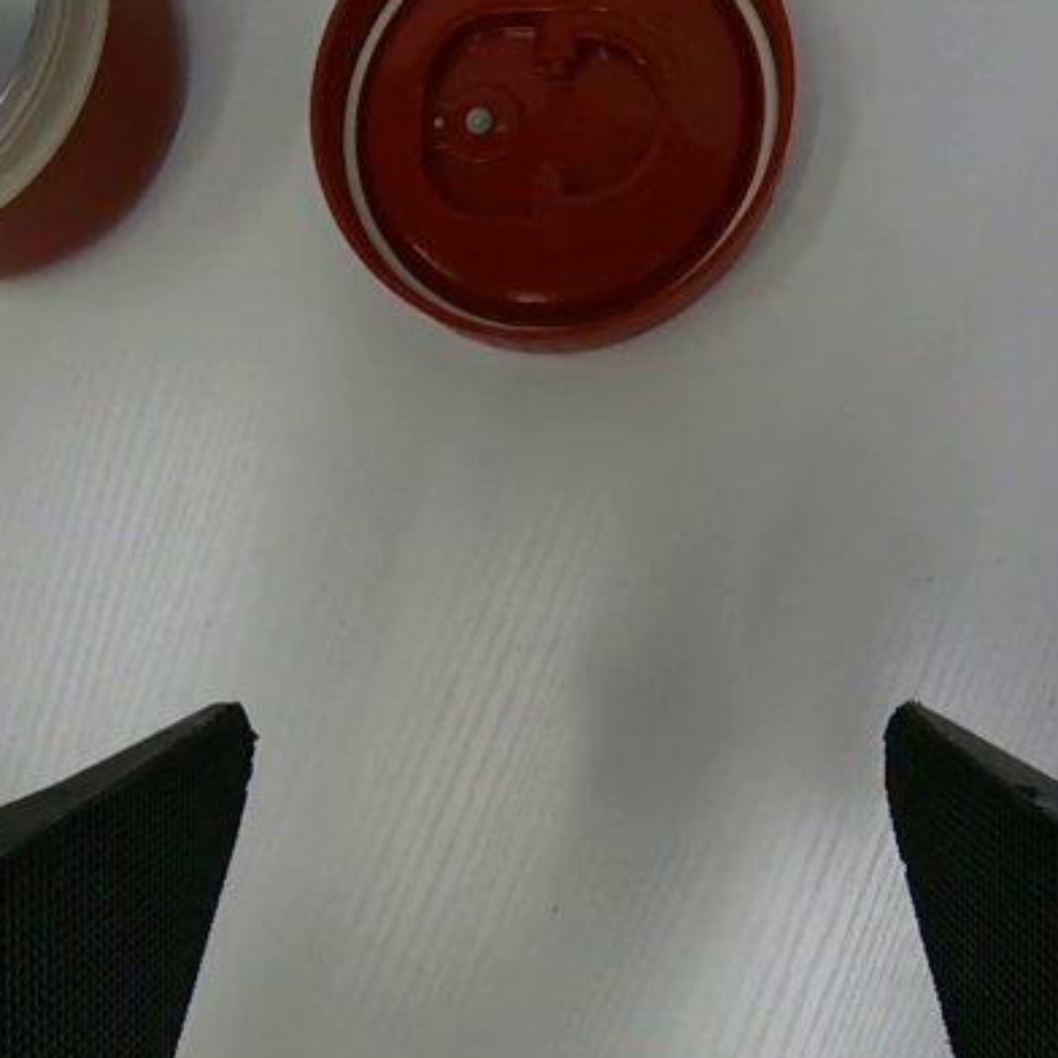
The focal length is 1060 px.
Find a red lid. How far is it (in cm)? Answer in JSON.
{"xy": [551, 109], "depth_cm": 26.1}
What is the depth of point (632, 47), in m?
0.26
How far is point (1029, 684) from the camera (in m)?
0.25
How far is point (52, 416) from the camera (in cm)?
28.9
